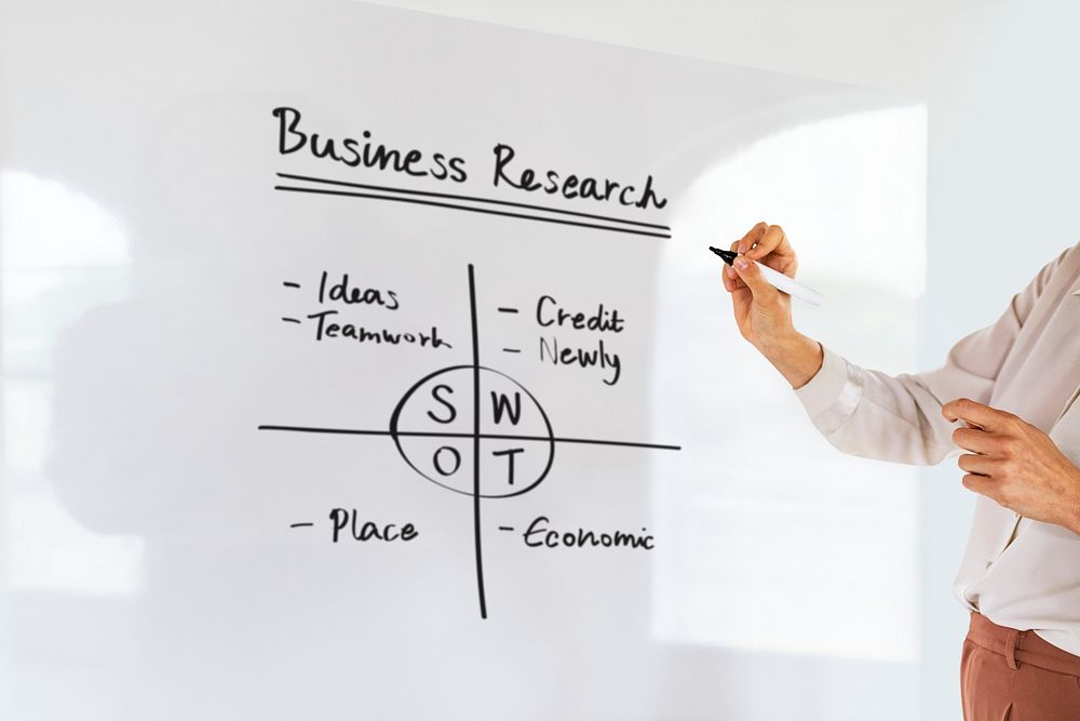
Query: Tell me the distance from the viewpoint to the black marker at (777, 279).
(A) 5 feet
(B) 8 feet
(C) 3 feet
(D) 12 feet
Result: A
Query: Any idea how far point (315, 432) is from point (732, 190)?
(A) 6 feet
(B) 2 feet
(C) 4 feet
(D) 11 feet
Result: B
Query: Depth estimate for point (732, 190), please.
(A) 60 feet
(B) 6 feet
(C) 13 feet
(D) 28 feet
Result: B
